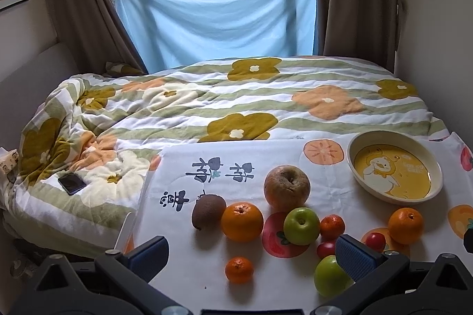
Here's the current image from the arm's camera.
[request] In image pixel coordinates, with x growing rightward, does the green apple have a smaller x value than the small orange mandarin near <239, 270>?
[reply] no
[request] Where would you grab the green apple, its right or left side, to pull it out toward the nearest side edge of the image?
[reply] right
